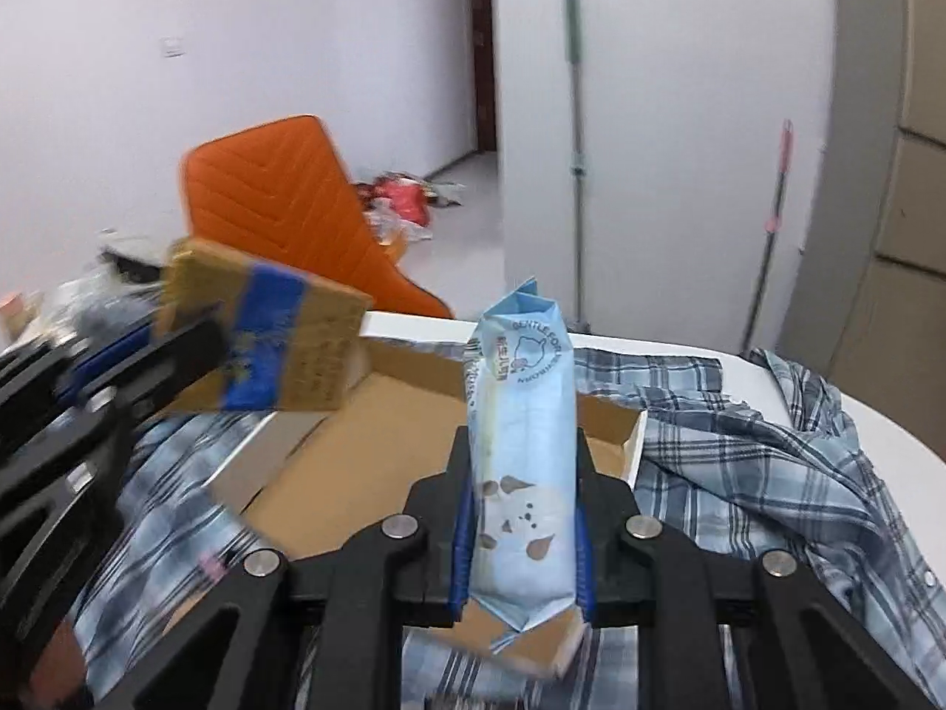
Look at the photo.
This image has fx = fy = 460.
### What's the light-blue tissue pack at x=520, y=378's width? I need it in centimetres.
Around 2.4 cm across.

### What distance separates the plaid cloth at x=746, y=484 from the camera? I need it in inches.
Its depth is about 10.2 in.

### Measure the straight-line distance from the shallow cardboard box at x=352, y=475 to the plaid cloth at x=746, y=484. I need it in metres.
Just about 0.272 m.

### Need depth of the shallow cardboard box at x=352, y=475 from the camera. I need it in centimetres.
Depth: 29.8 cm.

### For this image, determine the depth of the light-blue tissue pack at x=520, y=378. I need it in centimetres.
10.6 cm.

